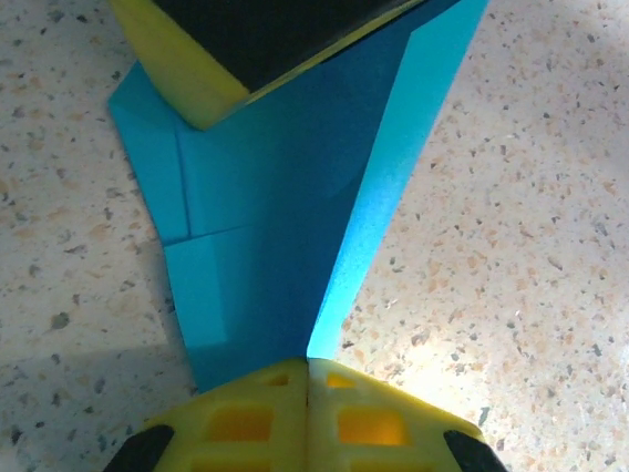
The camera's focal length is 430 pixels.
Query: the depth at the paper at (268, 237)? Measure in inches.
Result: approx. 4.1 in
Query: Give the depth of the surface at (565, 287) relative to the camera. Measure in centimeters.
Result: approx. 14.1 cm
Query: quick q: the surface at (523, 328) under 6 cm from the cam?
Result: no
